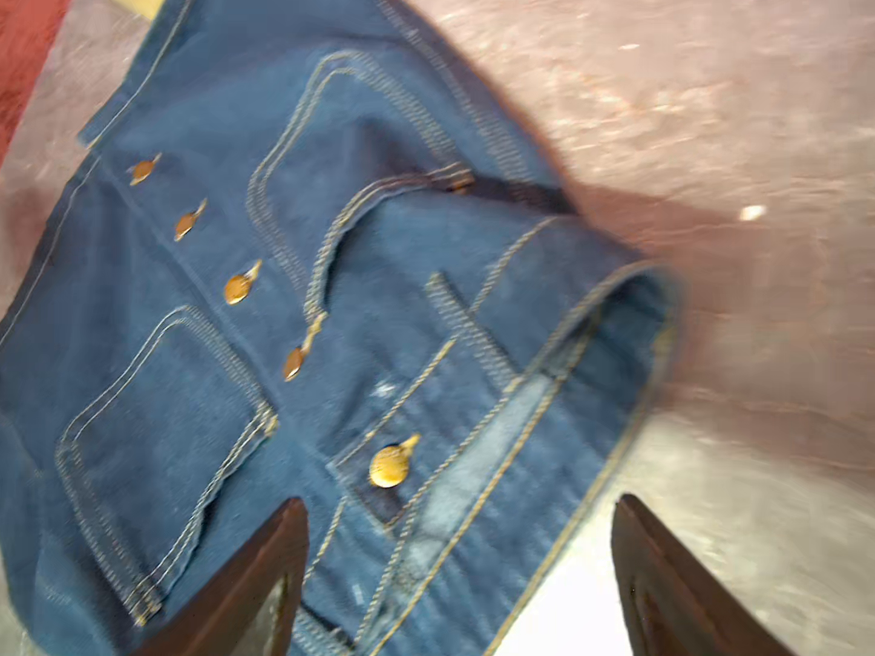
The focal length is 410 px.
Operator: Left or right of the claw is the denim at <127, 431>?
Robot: Left.
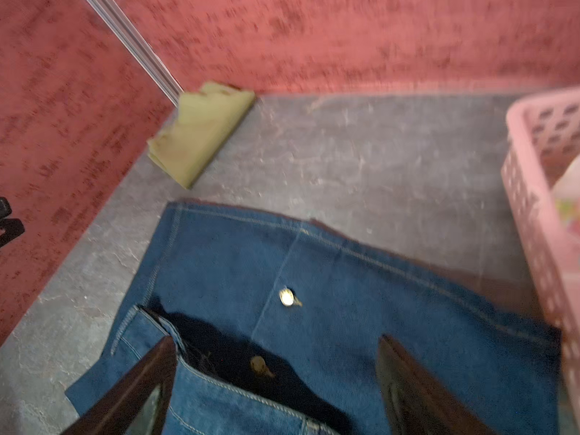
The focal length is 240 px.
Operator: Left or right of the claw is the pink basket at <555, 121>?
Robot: Right.
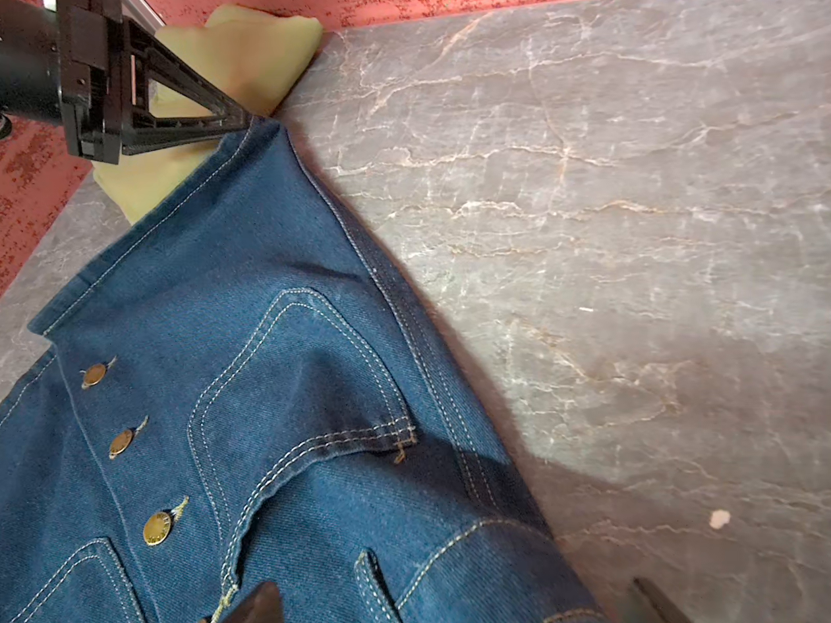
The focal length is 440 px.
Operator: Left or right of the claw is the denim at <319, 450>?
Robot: Left.
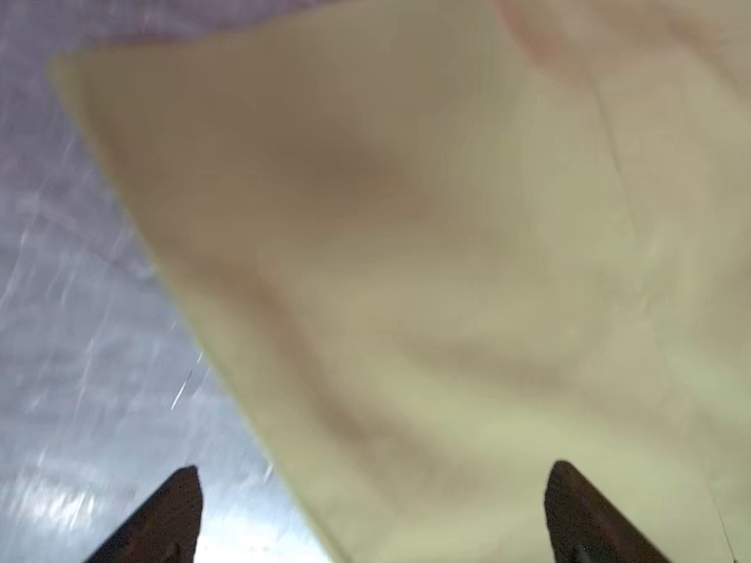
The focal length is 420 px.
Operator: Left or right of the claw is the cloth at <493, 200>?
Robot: Right.
